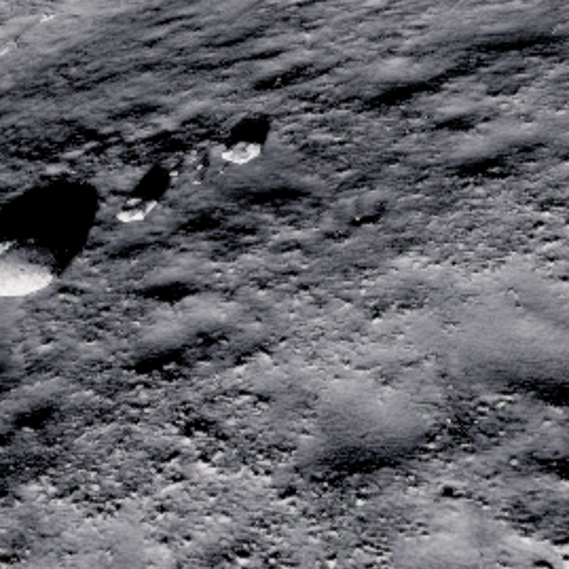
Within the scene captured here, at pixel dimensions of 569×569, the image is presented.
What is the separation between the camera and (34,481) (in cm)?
582

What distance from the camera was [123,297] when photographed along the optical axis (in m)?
7.61

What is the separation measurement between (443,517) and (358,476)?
25.6 inches

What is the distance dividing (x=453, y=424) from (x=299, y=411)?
1.22 metres

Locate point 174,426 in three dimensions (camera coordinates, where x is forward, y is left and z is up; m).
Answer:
(6.02, 1.01, -1.27)

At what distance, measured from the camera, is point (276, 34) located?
1208cm

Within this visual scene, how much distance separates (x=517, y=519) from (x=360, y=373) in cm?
167

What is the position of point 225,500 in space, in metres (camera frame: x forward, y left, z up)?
(5.42, 0.50, -1.71)

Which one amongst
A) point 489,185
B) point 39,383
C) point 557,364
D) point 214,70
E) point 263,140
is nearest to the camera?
point 557,364

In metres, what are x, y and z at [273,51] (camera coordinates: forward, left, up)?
(11.59, 0.25, 3.98)

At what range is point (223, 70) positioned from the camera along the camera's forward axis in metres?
11.6

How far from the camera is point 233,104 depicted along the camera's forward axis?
418 inches

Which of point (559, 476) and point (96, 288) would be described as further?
point (96, 288)

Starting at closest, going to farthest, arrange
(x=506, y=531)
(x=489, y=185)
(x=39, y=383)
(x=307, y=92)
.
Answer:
(x=506, y=531) < (x=39, y=383) < (x=489, y=185) < (x=307, y=92)

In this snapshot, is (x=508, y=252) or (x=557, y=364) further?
(x=508, y=252)

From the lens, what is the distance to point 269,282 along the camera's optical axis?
7.25 meters

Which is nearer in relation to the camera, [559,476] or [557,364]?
[559,476]

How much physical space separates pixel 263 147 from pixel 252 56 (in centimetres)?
299

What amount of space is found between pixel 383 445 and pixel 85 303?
3.87 meters

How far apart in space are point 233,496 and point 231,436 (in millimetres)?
560

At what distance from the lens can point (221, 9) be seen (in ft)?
45.8

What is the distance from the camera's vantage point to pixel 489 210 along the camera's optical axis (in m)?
7.38

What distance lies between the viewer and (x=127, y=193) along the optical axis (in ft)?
31.0
